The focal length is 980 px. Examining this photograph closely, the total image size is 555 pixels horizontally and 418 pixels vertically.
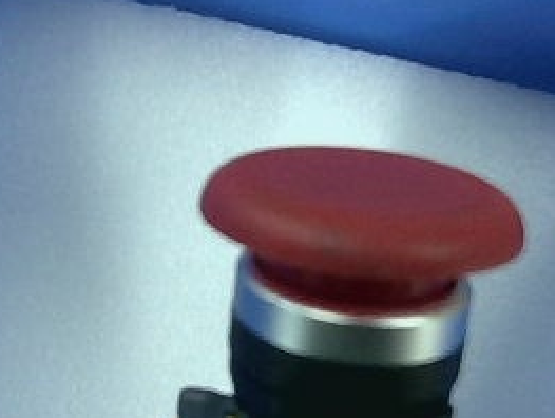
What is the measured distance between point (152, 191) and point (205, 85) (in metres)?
0.026

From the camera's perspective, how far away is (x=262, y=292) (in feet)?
0.423

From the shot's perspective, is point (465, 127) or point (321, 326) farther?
point (465, 127)

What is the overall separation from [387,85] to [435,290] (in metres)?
0.098

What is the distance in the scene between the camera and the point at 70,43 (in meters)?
0.212

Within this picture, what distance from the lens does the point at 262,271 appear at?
13.4 cm

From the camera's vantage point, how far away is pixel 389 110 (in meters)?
0.223

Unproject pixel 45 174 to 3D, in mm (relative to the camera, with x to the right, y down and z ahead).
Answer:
(-51, -8, 215)

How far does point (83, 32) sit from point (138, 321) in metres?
0.065

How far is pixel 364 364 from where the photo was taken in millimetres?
125

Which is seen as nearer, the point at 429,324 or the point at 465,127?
the point at 429,324

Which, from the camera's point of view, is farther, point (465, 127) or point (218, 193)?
point (465, 127)

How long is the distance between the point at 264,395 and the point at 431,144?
108mm

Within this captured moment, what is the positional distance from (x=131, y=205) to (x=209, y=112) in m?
0.027

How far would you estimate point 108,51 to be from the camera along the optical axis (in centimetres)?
21.4

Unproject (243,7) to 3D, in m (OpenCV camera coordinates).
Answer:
(-0.007, -0.043, 0.210)

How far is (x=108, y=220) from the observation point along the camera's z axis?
21.8 cm

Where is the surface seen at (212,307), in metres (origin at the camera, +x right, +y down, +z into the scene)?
(-0.015, 0.022, 0.223)

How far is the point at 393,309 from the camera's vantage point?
0.127 m

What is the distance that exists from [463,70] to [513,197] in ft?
0.103

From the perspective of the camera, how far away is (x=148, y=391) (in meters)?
0.223
